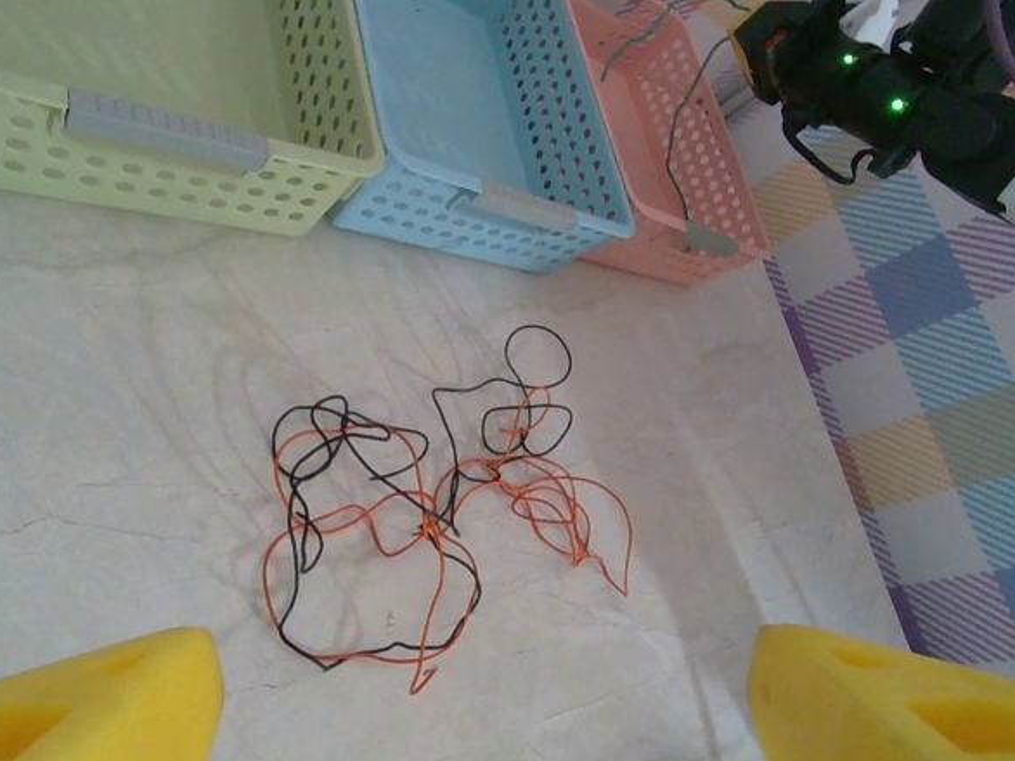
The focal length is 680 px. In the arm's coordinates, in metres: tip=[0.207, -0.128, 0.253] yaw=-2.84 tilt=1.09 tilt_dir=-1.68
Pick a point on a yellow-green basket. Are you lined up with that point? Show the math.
Yellow-green basket: pixel (198, 103)
Going straight down, the gripper lands at: (103, 734)
Error right in the picture ≈ -0.029 m, ignoring height (the point only appears right of the landing spot because of the viewpoint)
Error up in the picture ≈ 0.326 m
Picture right, in the arm's axes = (cos(yaw), sin(yaw)) = (cos(-2.84), sin(-2.84)) = (-0.955, -0.297)
Picture up, in the arm's axes = (-sin(yaw), cos(yaw)) = (0.297, -0.955)
Move = error right × picture right + error up × picture up = -0.029 × (-0.955, -0.297) + 0.326 × (0.297, -0.955) = (0.125, -0.303) m
New position = tip + move = (0.207, -0.128) + (0.125, -0.303) = (0.332, -0.431) m
Distance to move = √(0.125² + (-0.303)²) = 0.328 m
Lined up (within 0.02 m)? 0.328 ≥ 0.02, so no
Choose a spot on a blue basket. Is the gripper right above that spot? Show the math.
Blue basket: pixel (485, 201)
Going straight down, the gripper lands at: (103, 734)
Error right in the picture ≈ 0.123 m
Error up in the picture ≈ 0.280 m
Picture right, in the arm's axes = (cos(yaw), sin(yaw)) = (cos(-2.84), sin(-2.84)) = (-0.955, -0.297)
Picture up, in the arm's axes = (-sin(yaw), cos(yaw)) = (0.297, -0.955)
Move = error right × picture right + error up × picture up = 0.123 × (-0.955, -0.297) + 0.280 × (0.297, -0.955) = (-0.034, -0.304) m
New position = tip + move = (0.207, -0.128) + (-0.034, -0.304) = (0.173, -0.432) m
Distance to move = √((-0.034)² + (-0.304)²) = 0.306 m
Lined up (within 0.02 m)? 0.306 ≥ 0.02, so no
